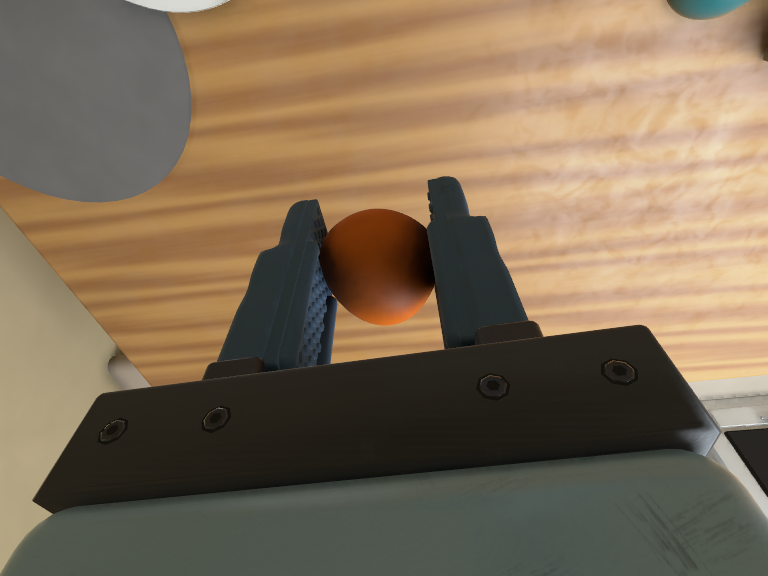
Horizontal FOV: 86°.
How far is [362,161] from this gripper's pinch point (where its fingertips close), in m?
0.387

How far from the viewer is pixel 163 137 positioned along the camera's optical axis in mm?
496

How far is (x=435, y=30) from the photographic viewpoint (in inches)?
16.74

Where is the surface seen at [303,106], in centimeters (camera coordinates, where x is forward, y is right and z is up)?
(47.4, -9.2, 20.7)

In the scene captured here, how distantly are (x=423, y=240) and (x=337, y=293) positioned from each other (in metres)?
0.032

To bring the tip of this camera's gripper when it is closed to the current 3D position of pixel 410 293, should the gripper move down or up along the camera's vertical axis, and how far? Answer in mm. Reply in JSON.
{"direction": "down", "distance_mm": 25}

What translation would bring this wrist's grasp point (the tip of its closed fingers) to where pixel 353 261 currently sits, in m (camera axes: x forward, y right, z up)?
(-0.029, -0.007, -0.016)

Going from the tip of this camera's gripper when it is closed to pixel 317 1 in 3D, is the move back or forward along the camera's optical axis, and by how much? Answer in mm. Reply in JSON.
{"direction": "forward", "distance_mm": 259}

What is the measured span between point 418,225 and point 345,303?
0.113ft

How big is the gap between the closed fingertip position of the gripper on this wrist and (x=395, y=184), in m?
0.397

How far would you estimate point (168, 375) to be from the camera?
784mm

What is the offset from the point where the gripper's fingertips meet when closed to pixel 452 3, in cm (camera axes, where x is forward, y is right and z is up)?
(25.9, 7.0, 25.8)

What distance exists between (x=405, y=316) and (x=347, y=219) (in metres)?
0.036

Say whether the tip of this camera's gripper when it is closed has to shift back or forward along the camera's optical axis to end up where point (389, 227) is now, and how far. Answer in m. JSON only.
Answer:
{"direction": "back", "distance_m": 0.024}

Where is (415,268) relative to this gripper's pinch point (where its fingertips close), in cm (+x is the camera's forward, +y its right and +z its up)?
(-2.5, 1.1, -1.8)

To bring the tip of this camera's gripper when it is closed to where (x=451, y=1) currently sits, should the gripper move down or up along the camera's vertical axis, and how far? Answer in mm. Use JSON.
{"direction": "up", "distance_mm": 259}

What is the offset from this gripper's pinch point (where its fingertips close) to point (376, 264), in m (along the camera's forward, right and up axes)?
(-0.030, 0.000, -0.017)

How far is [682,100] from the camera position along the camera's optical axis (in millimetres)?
466

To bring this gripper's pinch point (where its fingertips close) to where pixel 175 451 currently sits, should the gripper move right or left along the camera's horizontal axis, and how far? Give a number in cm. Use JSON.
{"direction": "left", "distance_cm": 2.9}

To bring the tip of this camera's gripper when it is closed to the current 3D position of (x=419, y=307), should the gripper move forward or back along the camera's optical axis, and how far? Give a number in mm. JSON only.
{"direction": "back", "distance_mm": 18}
